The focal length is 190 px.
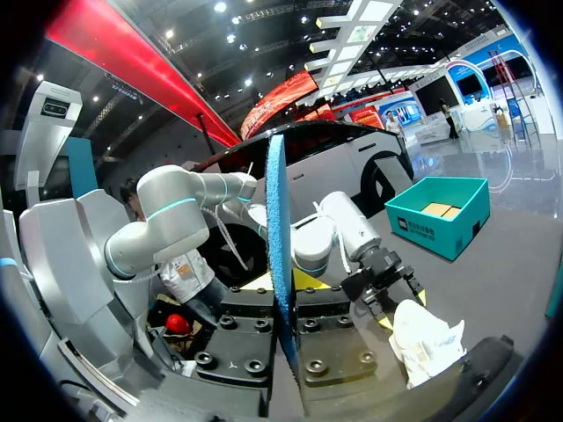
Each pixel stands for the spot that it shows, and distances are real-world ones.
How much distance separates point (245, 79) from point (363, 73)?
5.336 metres

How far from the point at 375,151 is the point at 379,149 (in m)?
0.103

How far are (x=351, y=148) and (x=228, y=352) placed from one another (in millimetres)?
2851

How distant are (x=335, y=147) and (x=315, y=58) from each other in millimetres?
5797

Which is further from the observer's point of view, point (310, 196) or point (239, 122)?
point (239, 122)

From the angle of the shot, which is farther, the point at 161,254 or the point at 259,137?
the point at 259,137

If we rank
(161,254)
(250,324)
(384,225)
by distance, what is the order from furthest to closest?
(384,225) → (161,254) → (250,324)

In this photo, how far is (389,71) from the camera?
6152 millimetres

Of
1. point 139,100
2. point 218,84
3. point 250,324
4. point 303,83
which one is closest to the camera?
point 250,324

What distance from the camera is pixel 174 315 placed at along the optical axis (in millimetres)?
1369

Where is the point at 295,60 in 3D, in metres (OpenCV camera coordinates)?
(0.431, -5.320, 5.453)

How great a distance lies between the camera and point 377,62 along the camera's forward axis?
19.472ft

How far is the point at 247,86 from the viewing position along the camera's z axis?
595.1cm

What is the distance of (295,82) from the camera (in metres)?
6.137

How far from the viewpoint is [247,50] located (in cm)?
431.5

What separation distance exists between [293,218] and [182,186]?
2362mm

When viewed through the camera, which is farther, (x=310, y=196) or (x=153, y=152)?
(x=153, y=152)

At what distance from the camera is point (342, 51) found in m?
5.341

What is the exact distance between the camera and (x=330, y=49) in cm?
520.5

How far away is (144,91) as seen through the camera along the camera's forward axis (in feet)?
11.404

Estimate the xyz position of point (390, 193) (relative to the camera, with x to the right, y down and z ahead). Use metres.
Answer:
(1.719, -0.149, 2.663)

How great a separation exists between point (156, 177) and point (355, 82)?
8.966m

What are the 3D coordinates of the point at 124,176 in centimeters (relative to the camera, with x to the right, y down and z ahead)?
(-612.6, -103.3, 519.0)
